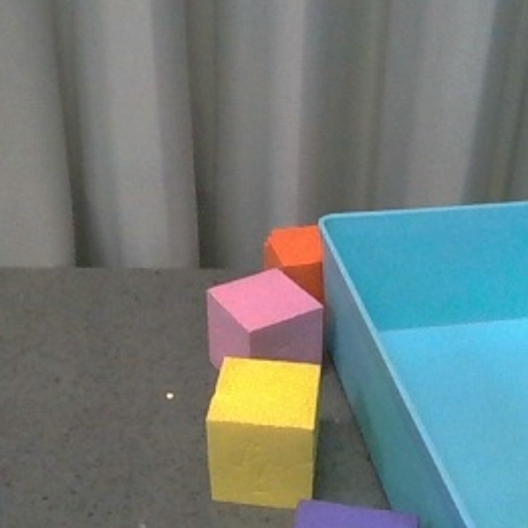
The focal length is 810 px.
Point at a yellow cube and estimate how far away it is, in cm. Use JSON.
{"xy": [262, 418], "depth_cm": 43.1}
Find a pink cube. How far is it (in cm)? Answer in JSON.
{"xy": [262, 317], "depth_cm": 52.5}
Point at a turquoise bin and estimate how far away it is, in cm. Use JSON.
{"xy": [526, 347], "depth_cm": 60.1}
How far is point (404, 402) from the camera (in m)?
0.39
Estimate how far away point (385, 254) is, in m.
0.59
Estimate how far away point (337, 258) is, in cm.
52.0
